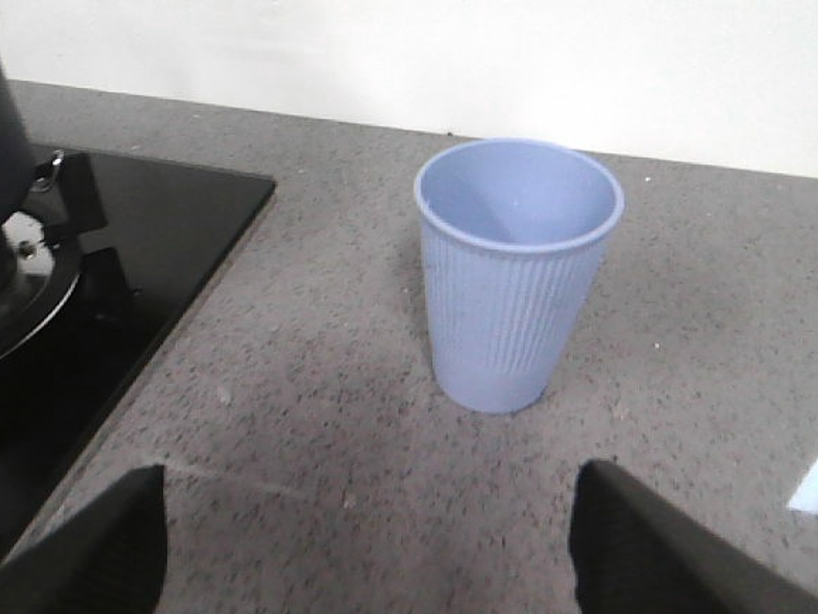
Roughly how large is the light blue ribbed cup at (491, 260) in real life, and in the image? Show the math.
Physical size ~ 12.0 cm
Edges: (440, 383), (541, 141)
Size in the image = sqrt((541 - 440)**2 + (383 - 141)**2) = 262 px
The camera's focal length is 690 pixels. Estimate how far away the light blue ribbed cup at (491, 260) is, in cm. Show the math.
Distance = focal length * physical size / size in the image = 690 * 12.0 / 262 = 31.6 cm
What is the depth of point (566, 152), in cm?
29.7
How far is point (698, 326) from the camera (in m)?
0.376
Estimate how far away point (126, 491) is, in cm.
10.1
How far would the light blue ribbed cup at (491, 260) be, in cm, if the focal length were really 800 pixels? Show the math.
Distance = focal length * physical size / size in the image = 800 * 12.0 / 262 = 36.6 cm
